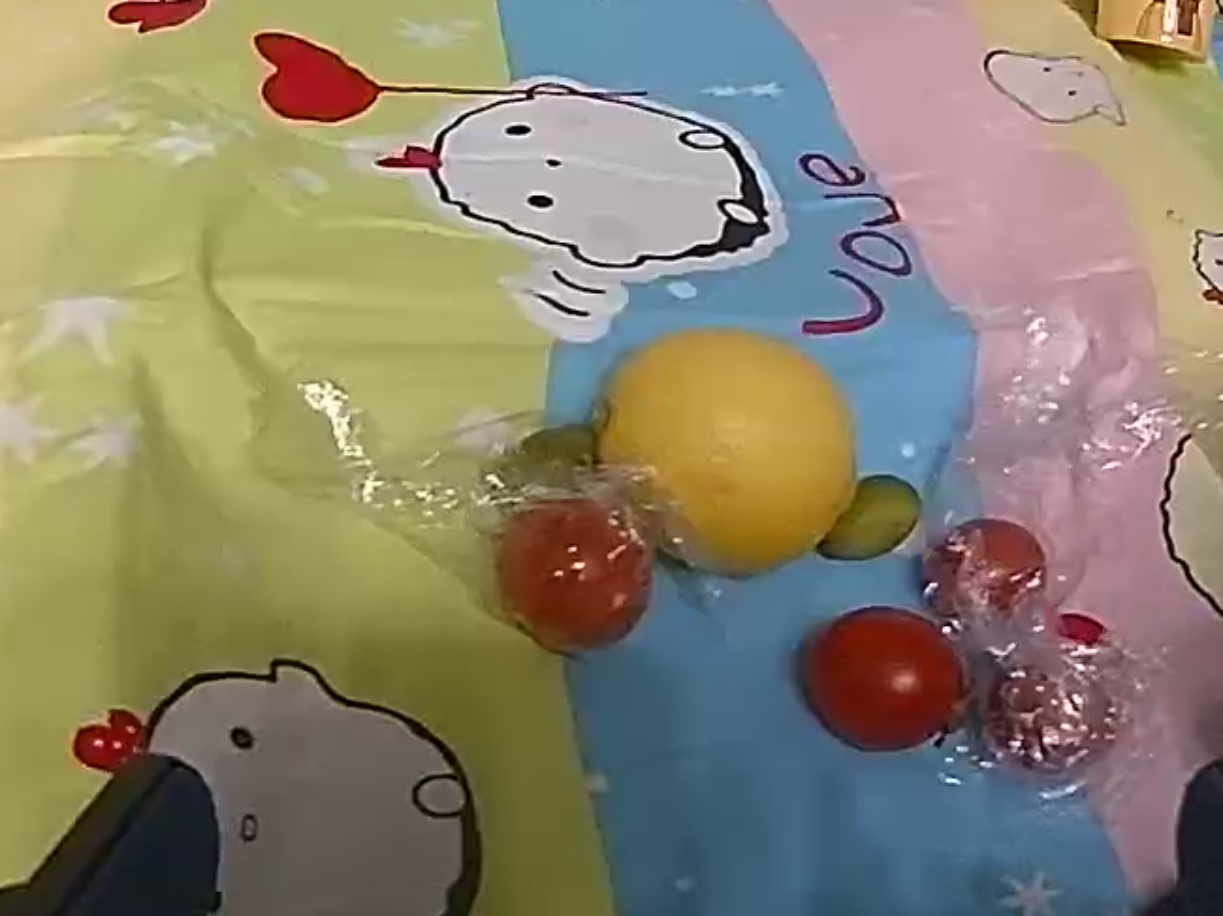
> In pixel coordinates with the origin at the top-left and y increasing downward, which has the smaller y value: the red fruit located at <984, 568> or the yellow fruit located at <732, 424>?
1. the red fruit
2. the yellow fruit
2
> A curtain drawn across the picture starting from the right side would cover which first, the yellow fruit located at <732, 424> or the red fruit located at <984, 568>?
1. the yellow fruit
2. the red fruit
2
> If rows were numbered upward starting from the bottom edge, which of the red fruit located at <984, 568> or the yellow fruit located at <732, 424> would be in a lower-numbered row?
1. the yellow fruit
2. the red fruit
2
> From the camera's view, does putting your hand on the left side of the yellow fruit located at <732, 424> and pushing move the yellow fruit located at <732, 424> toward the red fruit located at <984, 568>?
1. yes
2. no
1
